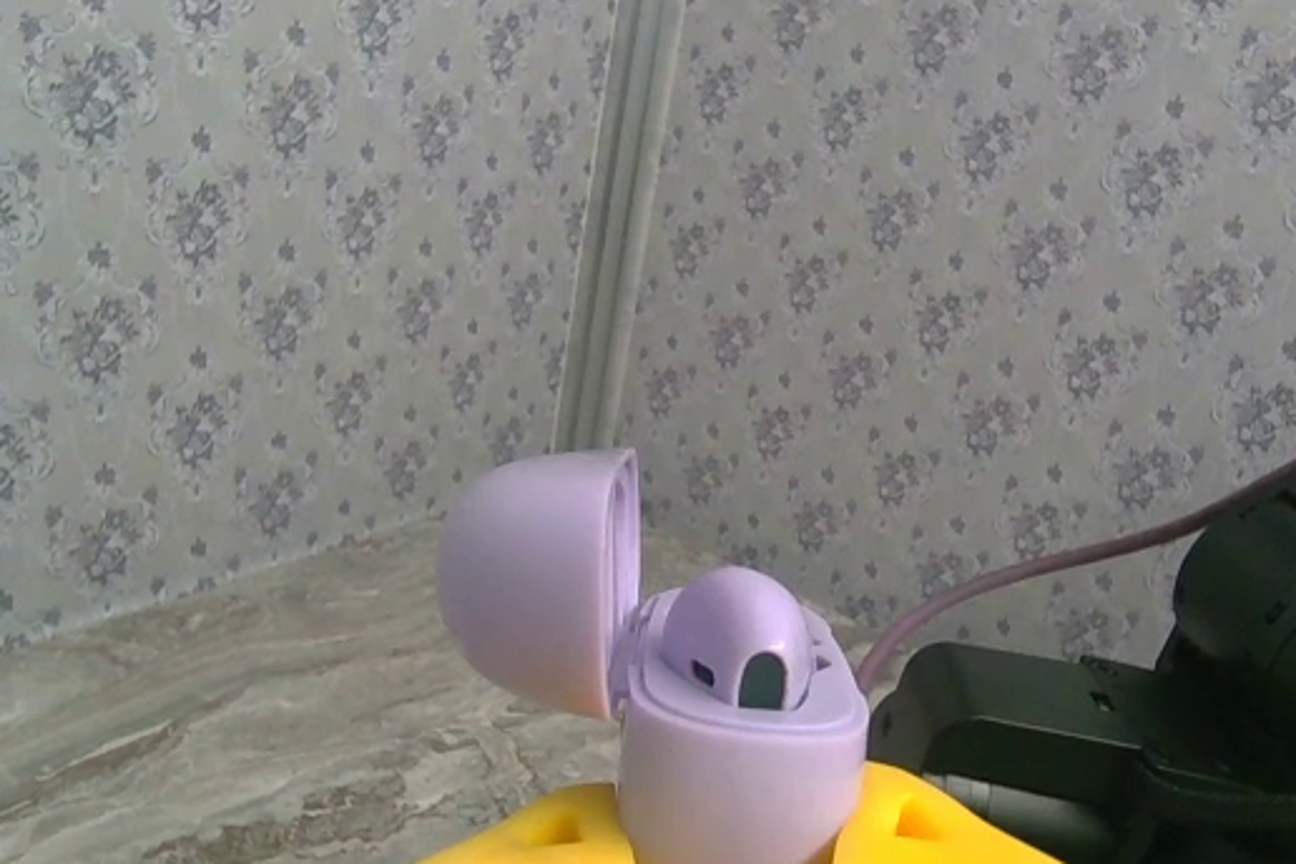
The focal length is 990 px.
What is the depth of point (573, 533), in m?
0.076
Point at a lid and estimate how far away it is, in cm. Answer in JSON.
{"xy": [538, 556], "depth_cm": 7.7}
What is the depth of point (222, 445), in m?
0.637
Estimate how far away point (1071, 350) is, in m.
0.705
